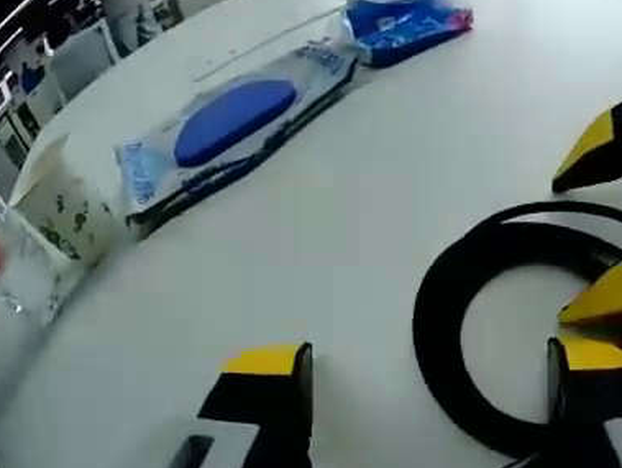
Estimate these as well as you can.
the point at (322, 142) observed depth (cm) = 22
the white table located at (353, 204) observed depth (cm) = 18
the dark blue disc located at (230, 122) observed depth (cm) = 26
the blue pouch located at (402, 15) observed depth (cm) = 29
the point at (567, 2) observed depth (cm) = 28
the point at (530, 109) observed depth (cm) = 18
